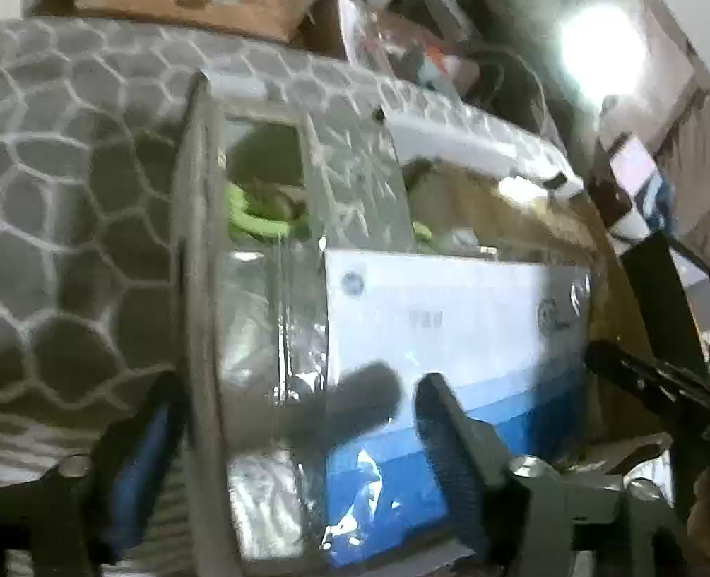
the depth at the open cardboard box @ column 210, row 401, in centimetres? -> I'd say 10.2 cm.
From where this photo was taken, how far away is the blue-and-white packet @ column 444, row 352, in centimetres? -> Approximately 14.9 cm.
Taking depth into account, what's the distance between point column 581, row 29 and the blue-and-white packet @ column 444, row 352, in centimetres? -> They're about 95.1 cm apart.
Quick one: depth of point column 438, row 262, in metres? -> Roughly 0.153 m.
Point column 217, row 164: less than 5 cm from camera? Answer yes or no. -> no
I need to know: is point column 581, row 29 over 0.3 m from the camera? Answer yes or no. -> yes
